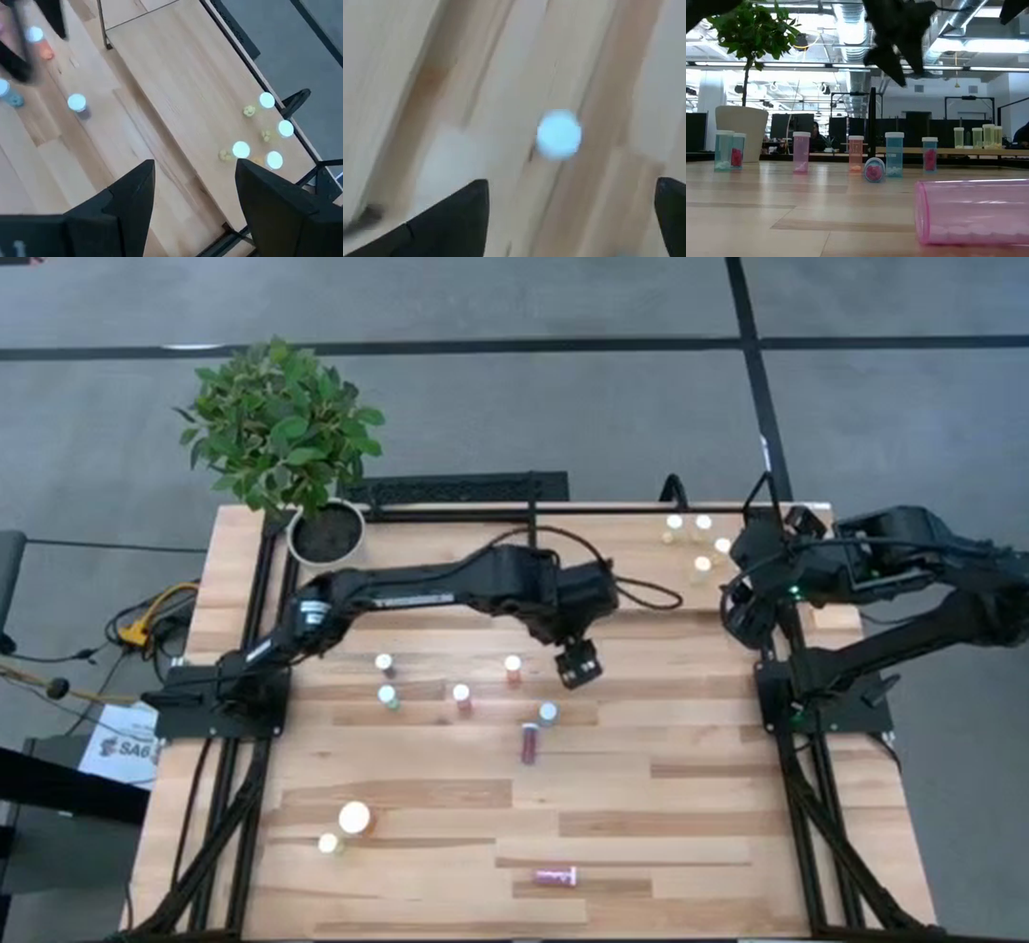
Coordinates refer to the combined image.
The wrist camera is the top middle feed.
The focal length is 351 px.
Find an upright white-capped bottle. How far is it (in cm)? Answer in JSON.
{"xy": [559, 136], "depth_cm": 20.4}
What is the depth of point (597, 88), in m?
0.272
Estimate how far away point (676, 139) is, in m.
0.273
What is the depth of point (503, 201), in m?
0.260
